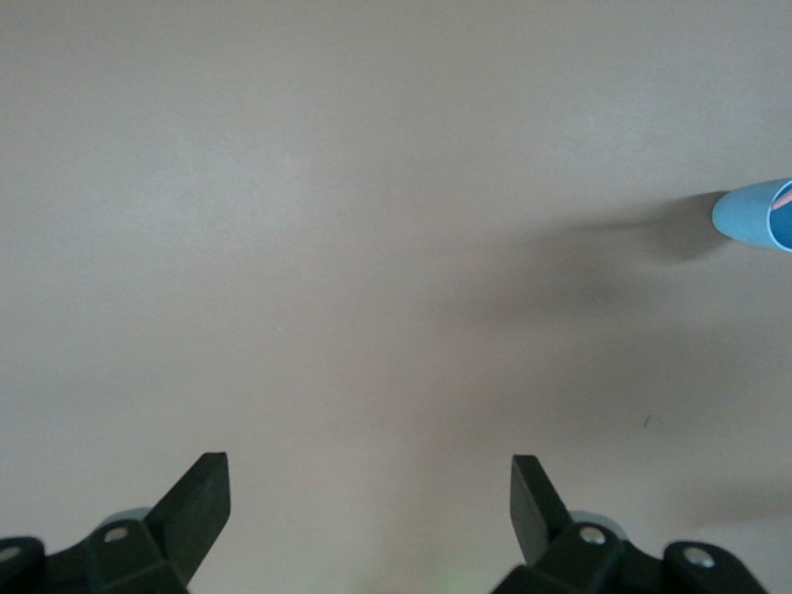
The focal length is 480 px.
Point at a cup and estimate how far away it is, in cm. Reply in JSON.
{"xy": [755, 214], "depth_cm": 50.1}
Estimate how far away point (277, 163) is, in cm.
56.5
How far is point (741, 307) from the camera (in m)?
0.611
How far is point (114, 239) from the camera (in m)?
0.576
